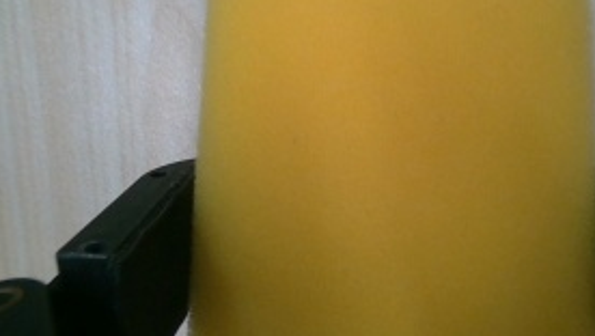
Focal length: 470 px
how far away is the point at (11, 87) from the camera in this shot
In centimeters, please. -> 12.8
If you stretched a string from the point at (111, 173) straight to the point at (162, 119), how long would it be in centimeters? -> 1.9
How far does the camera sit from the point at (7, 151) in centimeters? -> 12.6
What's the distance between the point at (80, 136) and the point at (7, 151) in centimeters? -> 2.0
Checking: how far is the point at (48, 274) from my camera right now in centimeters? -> 12.0
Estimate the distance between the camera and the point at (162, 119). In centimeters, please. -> 12.3
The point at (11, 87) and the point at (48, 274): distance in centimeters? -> 5.0
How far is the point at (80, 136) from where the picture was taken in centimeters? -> 12.5
